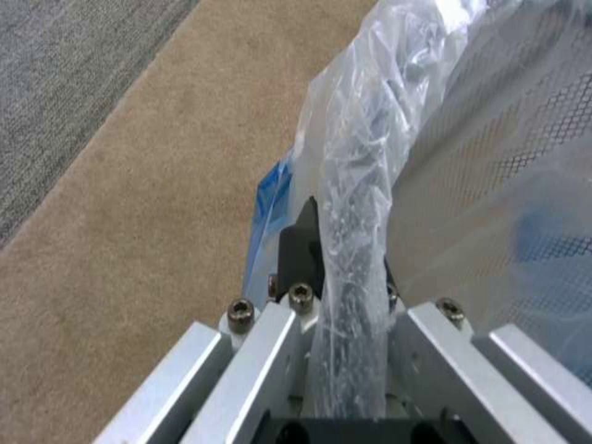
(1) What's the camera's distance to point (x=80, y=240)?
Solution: Looks like 15 in.
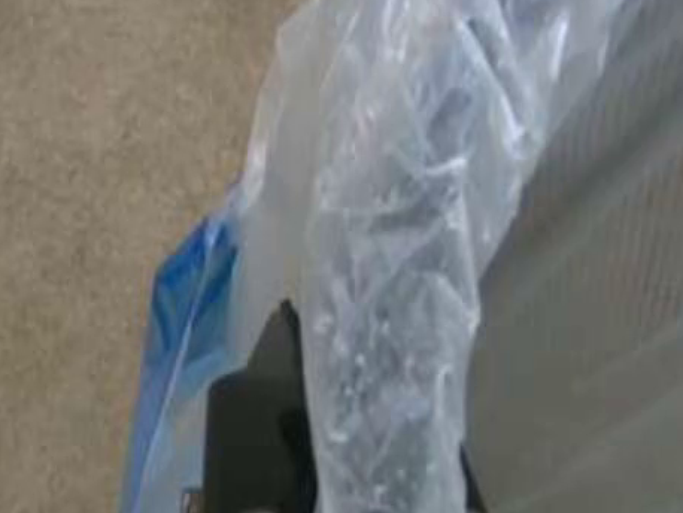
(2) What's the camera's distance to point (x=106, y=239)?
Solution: Looks like 16 in.
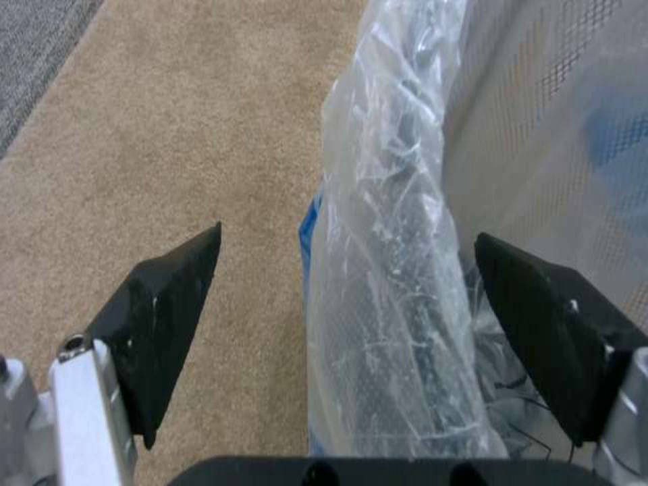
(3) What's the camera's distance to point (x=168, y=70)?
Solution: Looks like 16 in.
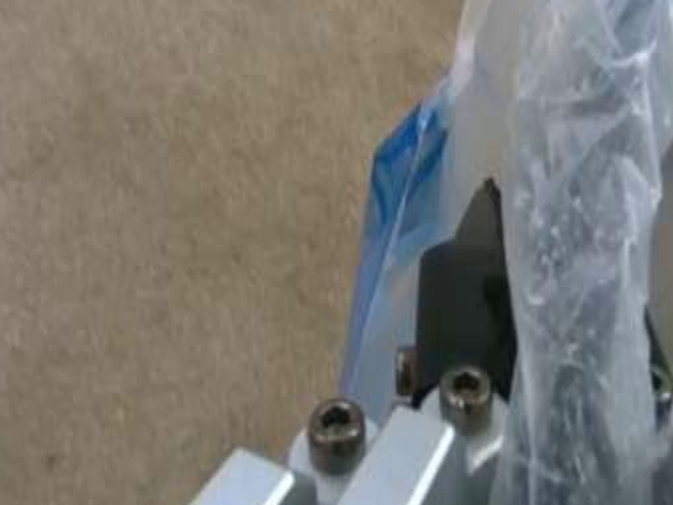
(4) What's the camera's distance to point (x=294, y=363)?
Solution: Looks like 16 in.
